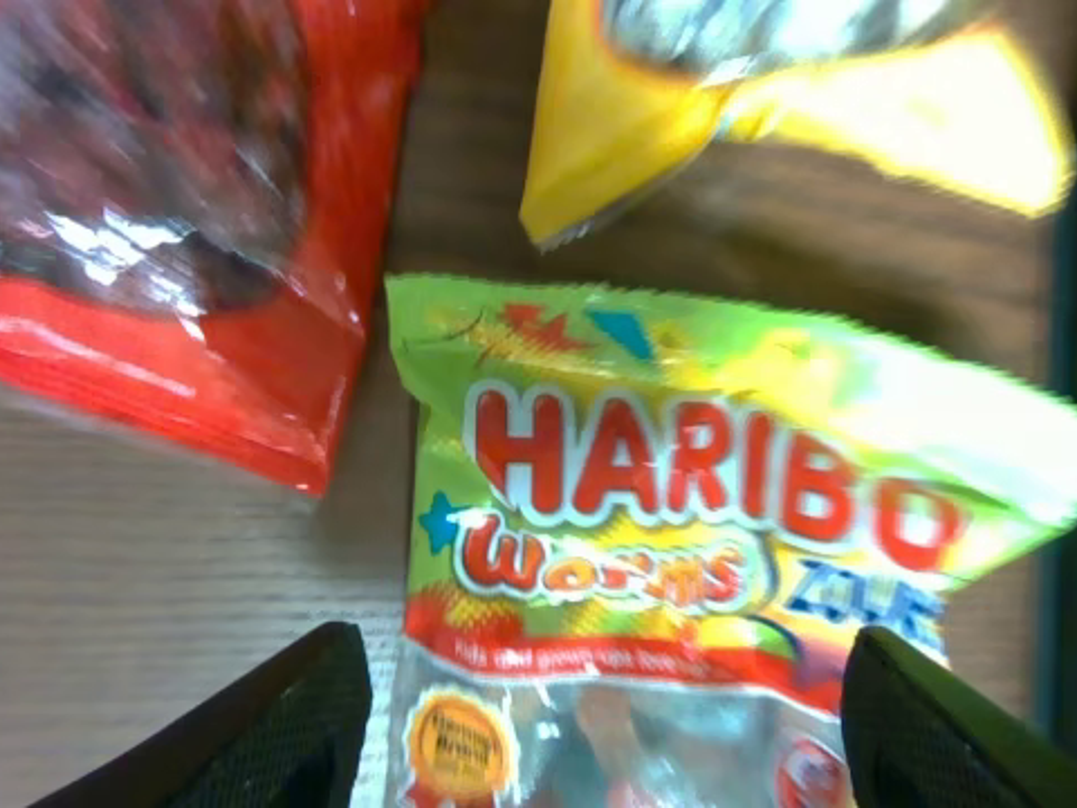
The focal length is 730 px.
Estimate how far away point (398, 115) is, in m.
0.154
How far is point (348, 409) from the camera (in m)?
0.160
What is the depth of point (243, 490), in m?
0.157
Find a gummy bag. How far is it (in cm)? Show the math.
Location: (721, 474)
Edge pixels: (410, 540), (1030, 547)
Apparent size = sqrt((1030 - 410)^2 + (547 - 540)^2) = 620 px
Physical size: about 12.8 cm
Distance from the camera = focal length * physical size / apparent size = 730 * 12.8 / 620 = 15.1 cm
